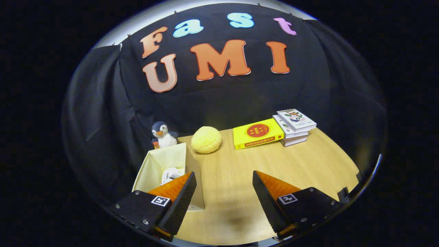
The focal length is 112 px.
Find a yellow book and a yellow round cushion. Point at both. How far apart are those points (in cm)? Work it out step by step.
Yellow book: at (257, 134), depth ≈ 58.3 cm
Yellow round cushion: at (206, 139), depth ≈ 55.3 cm
Difference across the image ≈ 26.8 cm
Depth difference = 58.3 - 55.3 = 3.0 cm
Straight-line distance = √(difference across the image² + depth difference²) = √(26.8² + 3.0²) = 27.0 cm
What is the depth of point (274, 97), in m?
0.739
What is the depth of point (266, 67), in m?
0.619
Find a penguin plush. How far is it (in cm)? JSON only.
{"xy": [163, 134], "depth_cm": 60.2}
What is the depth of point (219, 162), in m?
0.524
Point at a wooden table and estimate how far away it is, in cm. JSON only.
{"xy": [274, 164], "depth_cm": 43.9}
